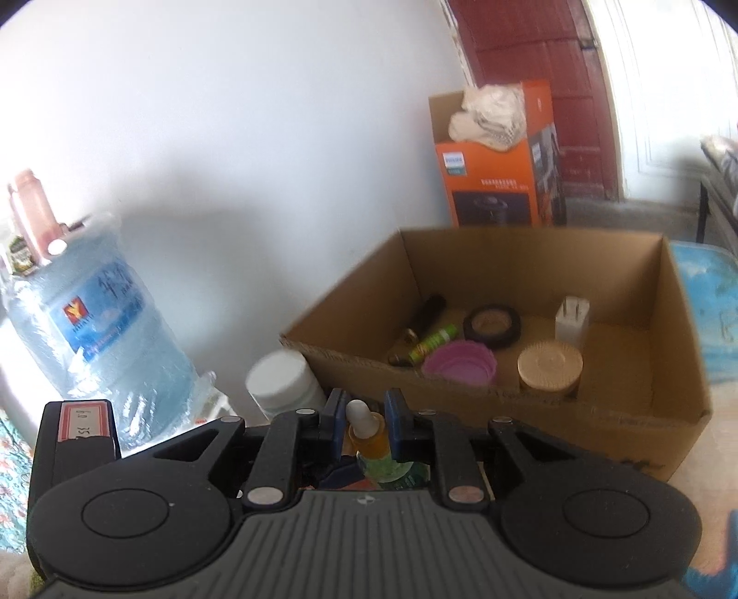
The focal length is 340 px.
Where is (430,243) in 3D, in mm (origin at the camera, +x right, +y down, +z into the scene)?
(71, -81, 386)

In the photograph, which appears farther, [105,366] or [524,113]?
[524,113]

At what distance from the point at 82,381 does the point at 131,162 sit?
1.616 feet

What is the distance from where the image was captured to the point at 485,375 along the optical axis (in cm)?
30.2

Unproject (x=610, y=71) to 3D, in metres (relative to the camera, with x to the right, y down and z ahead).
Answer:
(1.212, -1.219, 1.070)

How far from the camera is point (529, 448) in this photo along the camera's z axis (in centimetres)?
7.7

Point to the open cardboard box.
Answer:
(614, 415)

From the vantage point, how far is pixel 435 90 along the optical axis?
4.502ft

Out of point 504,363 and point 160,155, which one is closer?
point 504,363

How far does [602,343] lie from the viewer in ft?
0.966

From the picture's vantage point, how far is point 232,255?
2.727 feet

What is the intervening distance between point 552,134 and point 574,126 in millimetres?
460

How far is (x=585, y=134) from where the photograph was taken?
1391 millimetres

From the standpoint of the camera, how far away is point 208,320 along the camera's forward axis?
808mm

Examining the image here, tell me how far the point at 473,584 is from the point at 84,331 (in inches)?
21.76

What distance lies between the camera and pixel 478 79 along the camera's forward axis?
1.554 metres

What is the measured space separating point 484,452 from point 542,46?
6.635ft

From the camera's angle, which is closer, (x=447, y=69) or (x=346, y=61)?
(x=346, y=61)
